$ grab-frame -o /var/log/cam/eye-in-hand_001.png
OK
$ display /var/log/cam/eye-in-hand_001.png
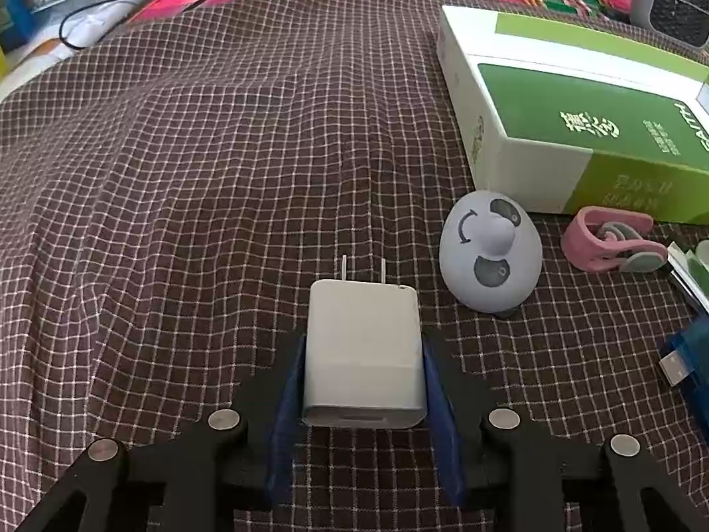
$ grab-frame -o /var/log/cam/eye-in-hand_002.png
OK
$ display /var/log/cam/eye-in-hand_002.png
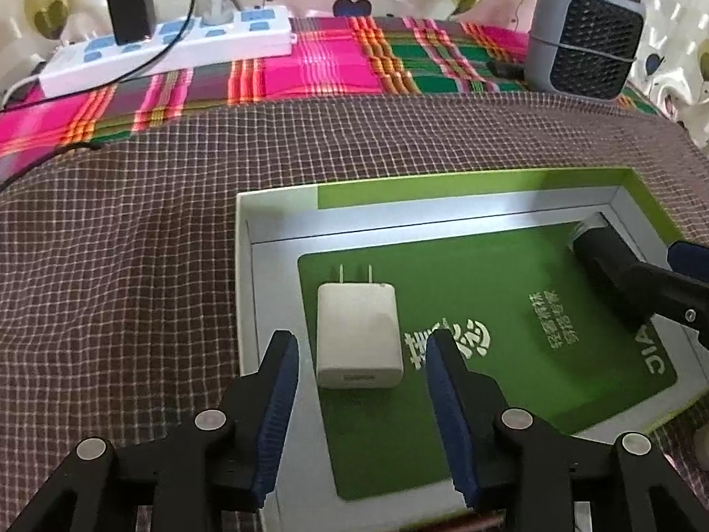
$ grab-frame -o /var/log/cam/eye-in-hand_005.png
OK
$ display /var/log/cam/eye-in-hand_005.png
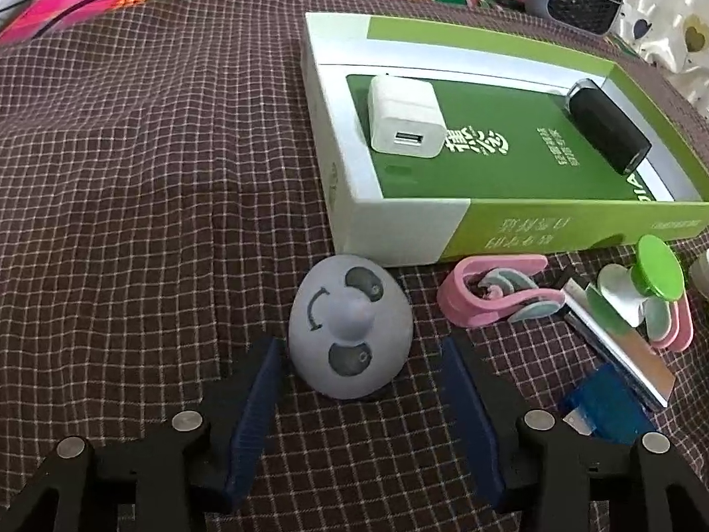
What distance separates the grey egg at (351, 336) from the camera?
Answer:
114 mm
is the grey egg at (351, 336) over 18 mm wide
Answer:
yep
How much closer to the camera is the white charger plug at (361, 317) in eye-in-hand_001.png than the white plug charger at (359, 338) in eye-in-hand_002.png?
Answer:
42 mm
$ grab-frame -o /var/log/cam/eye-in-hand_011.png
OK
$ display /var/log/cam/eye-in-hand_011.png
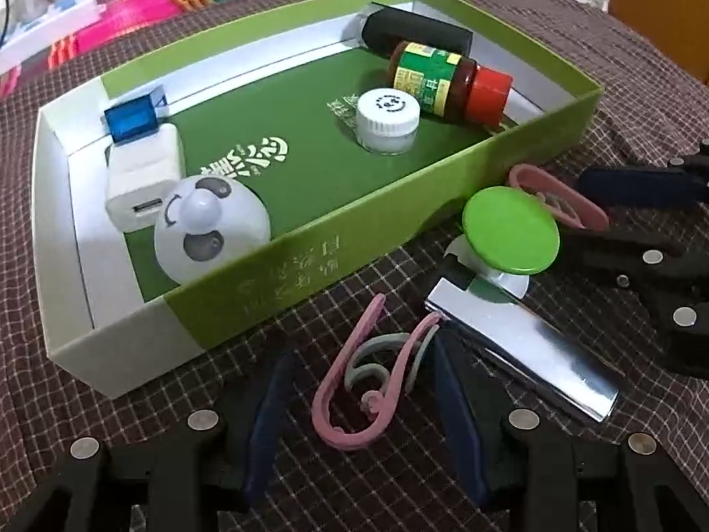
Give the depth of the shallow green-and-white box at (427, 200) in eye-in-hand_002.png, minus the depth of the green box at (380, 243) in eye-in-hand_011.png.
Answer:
71 mm
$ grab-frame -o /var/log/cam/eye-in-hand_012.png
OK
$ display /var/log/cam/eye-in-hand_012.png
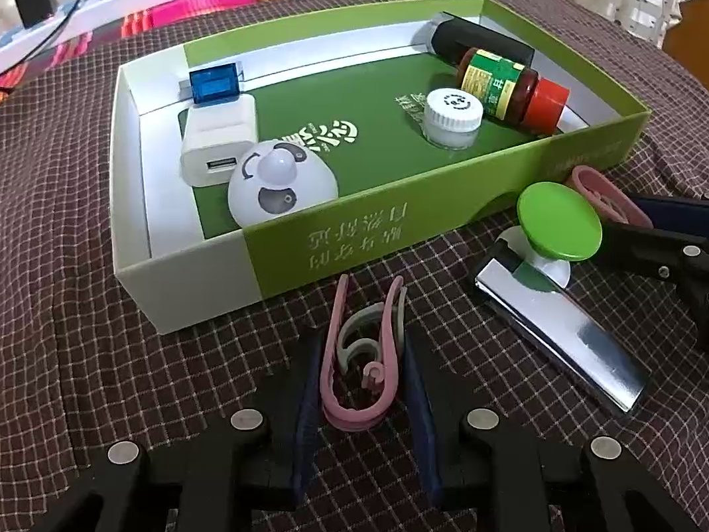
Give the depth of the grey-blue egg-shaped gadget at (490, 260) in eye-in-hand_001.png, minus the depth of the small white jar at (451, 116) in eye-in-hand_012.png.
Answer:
-40 mm
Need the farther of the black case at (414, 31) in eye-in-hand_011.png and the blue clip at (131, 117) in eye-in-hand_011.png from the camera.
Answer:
the black case
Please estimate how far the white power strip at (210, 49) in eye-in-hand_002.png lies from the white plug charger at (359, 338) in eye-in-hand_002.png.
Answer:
298 mm
